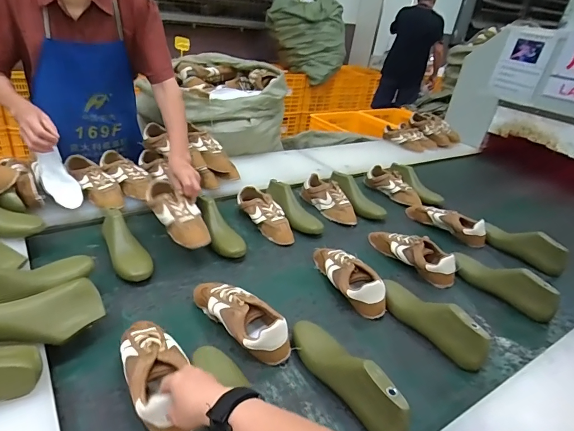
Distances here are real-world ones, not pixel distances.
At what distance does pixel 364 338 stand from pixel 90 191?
779mm

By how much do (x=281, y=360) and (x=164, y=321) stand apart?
0.799ft

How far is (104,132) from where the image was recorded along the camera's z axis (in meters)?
1.141

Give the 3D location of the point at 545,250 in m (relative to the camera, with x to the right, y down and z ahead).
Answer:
(0.721, 0.099, 1.114)

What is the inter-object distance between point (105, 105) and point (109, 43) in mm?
174

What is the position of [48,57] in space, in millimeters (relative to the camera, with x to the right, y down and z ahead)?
(-638, -422, 995)

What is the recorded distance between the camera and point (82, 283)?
682 millimetres

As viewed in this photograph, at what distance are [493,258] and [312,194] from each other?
577mm

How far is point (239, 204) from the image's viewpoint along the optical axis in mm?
1130

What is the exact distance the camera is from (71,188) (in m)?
0.984

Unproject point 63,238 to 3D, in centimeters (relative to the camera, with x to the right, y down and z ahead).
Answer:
(-55.2, 5.8, 92.4)

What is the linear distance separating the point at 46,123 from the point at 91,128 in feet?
0.626

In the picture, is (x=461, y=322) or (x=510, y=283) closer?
(x=461, y=322)

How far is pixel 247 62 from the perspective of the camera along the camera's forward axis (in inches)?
65.45

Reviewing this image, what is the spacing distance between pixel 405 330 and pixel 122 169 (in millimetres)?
860

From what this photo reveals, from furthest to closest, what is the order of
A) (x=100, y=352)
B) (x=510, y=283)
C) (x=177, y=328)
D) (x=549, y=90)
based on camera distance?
(x=549, y=90), (x=510, y=283), (x=177, y=328), (x=100, y=352)

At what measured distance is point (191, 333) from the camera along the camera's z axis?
725mm

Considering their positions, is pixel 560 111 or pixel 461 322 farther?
pixel 560 111

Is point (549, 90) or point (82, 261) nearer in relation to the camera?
point (82, 261)

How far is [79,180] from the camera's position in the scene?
101.4 cm

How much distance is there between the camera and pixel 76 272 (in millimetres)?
708

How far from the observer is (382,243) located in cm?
107.1

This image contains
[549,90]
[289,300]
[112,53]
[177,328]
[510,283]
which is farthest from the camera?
[549,90]
